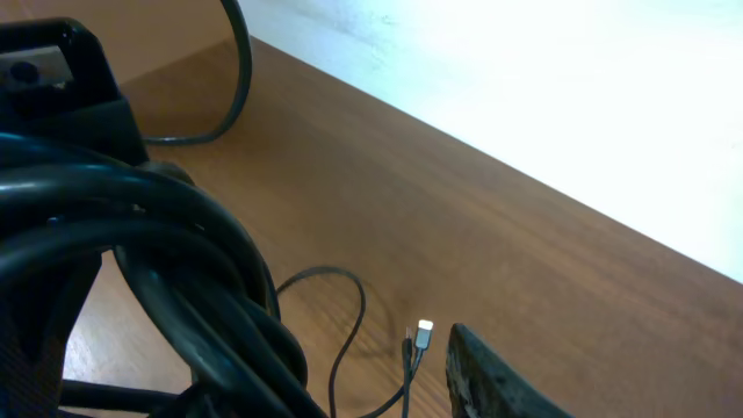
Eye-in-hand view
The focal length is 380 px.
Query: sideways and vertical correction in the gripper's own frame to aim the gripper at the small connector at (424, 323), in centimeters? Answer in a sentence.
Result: The gripper should go 6.9 centimeters to the right and 26.5 centimeters down.
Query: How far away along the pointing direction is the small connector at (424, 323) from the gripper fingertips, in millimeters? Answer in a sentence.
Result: The axial distance from the jaws to the small connector at (424, 323) is 308 millimeters.
